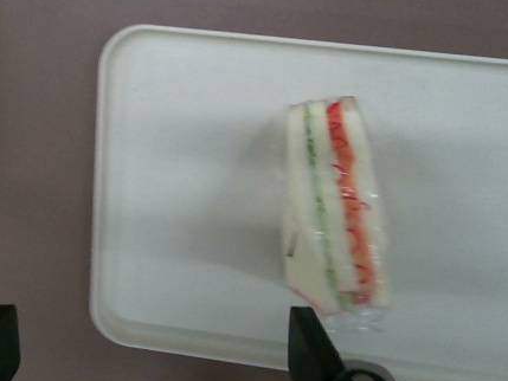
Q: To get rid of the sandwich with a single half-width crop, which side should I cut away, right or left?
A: Right
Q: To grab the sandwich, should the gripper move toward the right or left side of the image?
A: Right
